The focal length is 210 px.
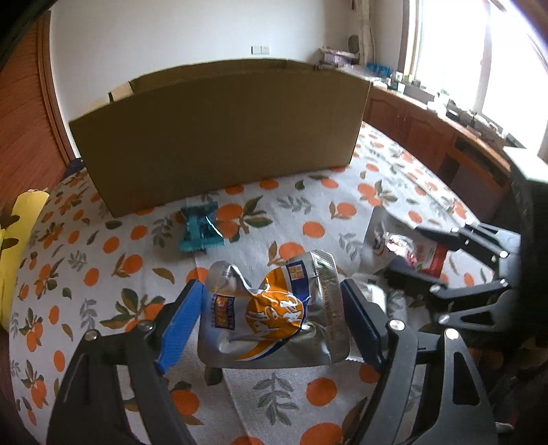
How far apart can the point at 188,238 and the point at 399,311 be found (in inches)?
6.97

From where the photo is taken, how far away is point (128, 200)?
17.8 cm

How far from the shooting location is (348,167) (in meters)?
0.263

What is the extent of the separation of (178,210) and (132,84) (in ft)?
0.907

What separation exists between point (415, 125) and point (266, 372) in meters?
1.483

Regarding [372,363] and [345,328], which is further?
[345,328]

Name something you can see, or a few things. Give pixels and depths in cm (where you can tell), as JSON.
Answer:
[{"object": "yellow cushion", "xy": [17, 239]}, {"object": "teal snack packet", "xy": [200, 231], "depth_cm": 16.1}, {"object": "open cardboard box", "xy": [219, 134], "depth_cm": 17.0}]

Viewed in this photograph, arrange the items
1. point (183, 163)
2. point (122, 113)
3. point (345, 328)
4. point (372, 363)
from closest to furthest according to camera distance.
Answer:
point (372, 363) → point (345, 328) → point (122, 113) → point (183, 163)

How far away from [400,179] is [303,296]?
0.814 ft

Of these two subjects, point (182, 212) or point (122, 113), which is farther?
point (182, 212)

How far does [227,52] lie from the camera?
4.351ft

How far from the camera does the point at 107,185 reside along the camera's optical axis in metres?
0.154

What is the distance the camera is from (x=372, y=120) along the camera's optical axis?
134.6 cm

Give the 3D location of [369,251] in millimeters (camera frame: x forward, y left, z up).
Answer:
(161, -80, -20)

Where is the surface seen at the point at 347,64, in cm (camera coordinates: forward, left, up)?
(143.7, -69.7, 151.2)

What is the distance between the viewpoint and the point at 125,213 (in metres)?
0.188

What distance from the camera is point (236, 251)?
0.168m

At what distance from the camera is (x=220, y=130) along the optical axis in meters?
0.168
